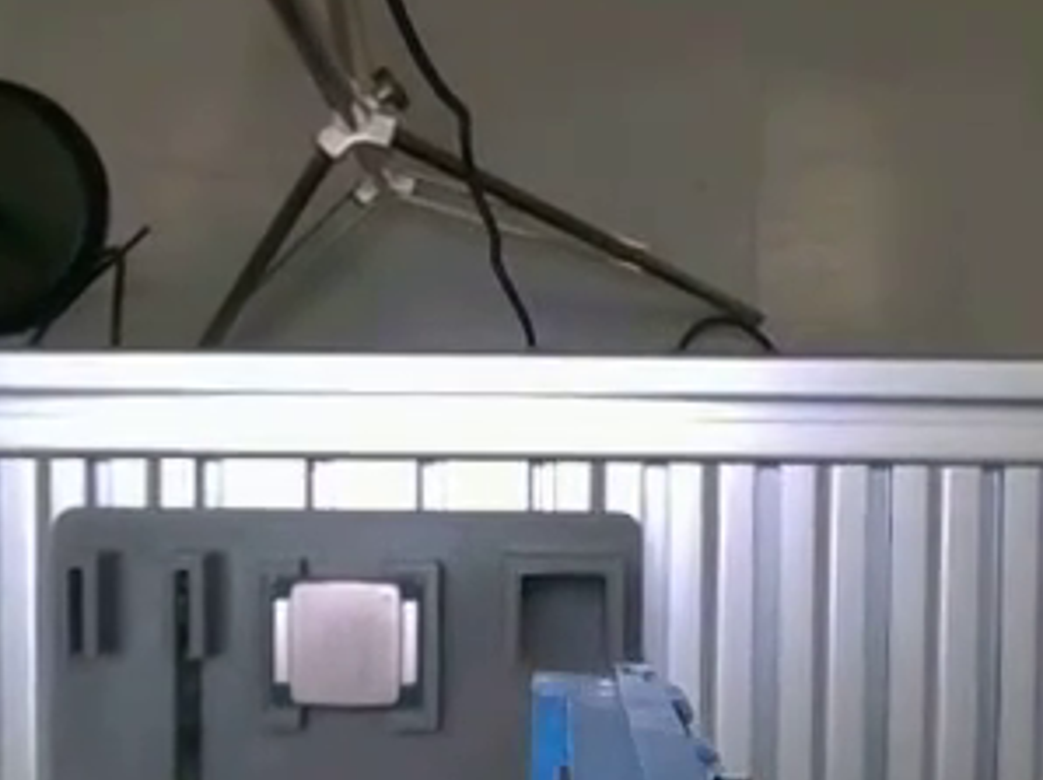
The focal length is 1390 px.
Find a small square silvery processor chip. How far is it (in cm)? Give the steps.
Position in the image: (344, 627)
Edges: (278, 643), (407, 643)
Size in pixels = 407 − 278 = 129 px
True size ≈ 4.4 cm
Distance from the camera = focal length × true size ÷ size in pixels = 1390 × 4.4 ÷ 129 = 47.4 cm
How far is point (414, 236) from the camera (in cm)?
127.8
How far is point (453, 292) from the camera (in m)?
1.28
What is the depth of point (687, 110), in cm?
130.1
